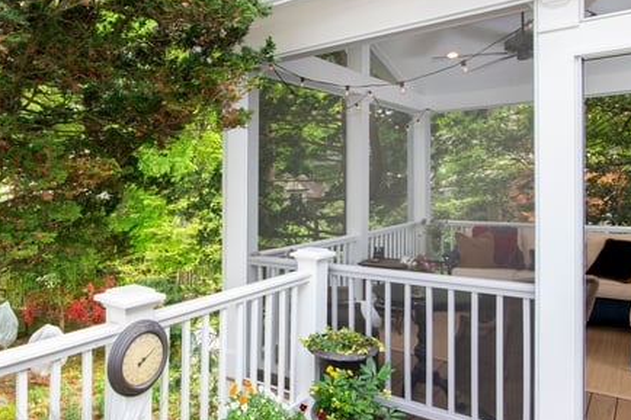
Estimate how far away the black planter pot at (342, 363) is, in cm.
274.2
